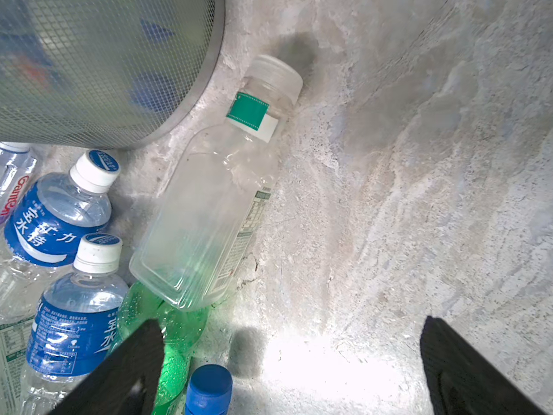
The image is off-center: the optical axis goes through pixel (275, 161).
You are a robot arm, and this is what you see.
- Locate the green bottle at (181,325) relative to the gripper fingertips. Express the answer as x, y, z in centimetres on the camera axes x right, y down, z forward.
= (-7.3, 5.4, 11.3)
